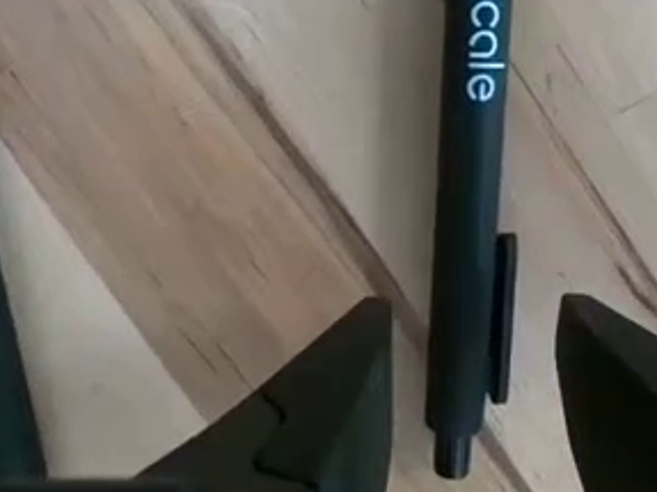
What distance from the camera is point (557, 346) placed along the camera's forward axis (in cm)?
10.3

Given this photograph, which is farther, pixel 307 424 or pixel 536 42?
pixel 536 42

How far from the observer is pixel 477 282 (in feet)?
0.387

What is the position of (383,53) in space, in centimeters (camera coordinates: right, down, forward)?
(0.9, -3.0, 11.5)

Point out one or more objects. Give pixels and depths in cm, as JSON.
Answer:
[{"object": "black pen", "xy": [472, 131], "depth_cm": 11.0}]

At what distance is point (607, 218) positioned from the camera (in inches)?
4.61

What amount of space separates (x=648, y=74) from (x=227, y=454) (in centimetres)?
8.5

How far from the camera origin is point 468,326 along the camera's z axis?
0.121m

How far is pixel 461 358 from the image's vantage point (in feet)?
0.402

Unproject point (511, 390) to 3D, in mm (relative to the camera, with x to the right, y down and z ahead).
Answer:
(32, 25, 129)

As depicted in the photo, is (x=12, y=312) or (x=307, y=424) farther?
(x=12, y=312)

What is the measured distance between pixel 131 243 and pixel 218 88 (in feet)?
0.103

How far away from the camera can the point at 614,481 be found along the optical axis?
0.081m

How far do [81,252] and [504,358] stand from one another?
75mm

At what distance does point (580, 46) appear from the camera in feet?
0.360

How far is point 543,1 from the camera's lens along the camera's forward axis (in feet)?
0.356

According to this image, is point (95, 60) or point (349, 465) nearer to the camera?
point (349, 465)

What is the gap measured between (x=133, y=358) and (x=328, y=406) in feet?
0.246
